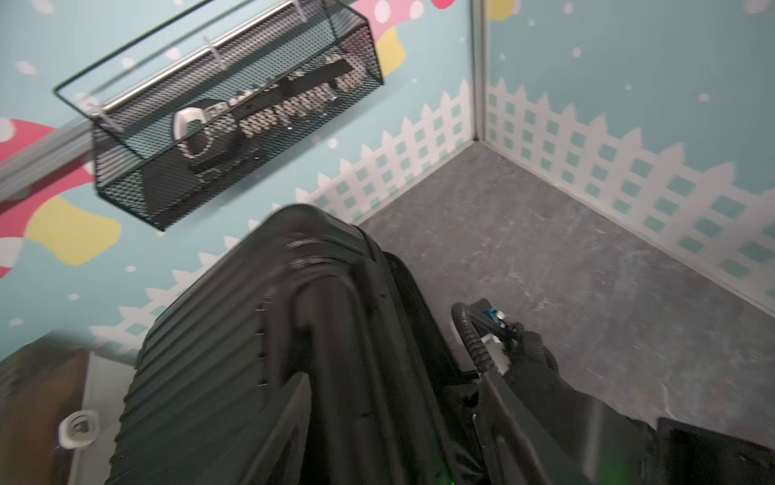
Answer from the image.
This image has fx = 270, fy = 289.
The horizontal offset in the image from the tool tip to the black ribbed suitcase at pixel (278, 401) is 0.032m to the left.
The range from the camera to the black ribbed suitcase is 0.077m.
